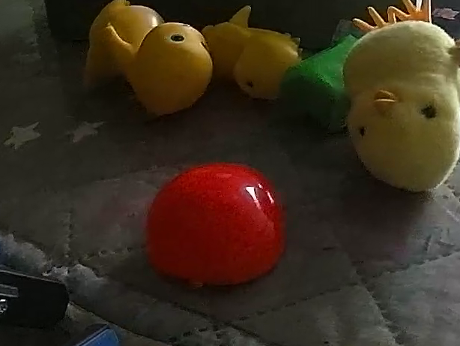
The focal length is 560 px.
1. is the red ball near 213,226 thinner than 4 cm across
no
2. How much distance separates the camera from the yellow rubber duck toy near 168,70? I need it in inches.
11.0 in
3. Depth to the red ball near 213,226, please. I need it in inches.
7.7 in
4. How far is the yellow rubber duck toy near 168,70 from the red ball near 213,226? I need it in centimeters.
11.8 cm
